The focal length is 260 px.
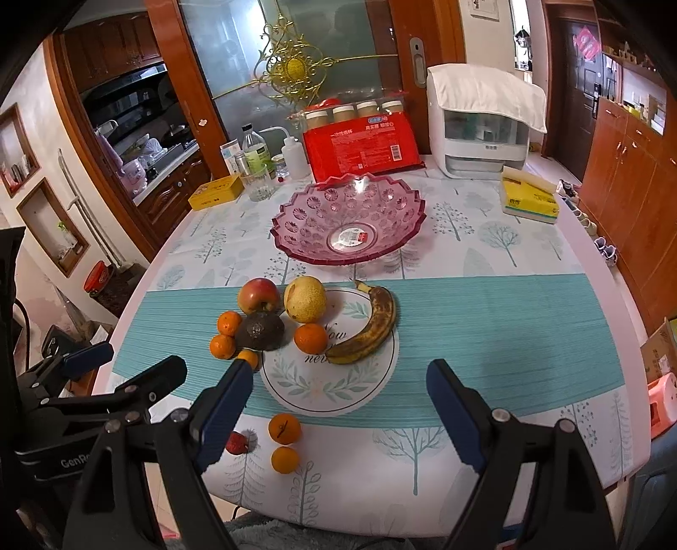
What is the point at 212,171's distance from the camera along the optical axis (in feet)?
2.739

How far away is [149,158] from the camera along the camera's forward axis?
47.47 inches

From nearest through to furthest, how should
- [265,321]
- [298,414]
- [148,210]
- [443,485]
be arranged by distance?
[443,485]
[298,414]
[265,321]
[148,210]

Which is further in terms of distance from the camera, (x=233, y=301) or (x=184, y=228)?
(x=184, y=228)

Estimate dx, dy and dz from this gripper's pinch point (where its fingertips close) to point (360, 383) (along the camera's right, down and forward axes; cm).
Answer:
(2.6, 8.3, 18.9)

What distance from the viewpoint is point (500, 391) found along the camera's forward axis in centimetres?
26.6

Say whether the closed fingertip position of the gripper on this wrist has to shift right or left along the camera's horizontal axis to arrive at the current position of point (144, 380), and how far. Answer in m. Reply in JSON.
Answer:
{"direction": "left", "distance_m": 0.102}

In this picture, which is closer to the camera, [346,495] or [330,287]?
[346,495]

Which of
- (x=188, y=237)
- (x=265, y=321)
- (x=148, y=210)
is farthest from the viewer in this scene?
(x=148, y=210)

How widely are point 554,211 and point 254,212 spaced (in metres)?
0.731

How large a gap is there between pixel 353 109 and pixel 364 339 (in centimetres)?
56.4

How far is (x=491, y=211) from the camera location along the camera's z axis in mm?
476

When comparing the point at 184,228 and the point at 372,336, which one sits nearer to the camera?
the point at 372,336

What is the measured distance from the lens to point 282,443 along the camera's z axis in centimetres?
26.4

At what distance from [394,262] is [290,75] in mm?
646

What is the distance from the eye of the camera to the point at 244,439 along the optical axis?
273 mm

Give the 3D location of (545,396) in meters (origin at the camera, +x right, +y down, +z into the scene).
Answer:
(0.274, 0.140, 0.241)

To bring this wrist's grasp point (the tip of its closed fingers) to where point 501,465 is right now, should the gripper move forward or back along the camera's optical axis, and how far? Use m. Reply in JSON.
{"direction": "back", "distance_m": 0.078}

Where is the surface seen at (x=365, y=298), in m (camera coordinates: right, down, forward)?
(0.041, 0.011, 0.401)

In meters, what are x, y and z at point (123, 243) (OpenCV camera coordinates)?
(-1.320, -0.294, 1.154)

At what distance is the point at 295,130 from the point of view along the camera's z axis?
73.0 centimetres

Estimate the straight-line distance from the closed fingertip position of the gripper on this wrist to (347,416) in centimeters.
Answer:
20.3

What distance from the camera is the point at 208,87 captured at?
0.568 m

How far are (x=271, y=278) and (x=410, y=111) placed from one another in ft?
2.017

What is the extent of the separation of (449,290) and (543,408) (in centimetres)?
23.2

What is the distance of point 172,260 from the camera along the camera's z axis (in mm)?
590

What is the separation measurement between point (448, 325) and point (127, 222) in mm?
1548
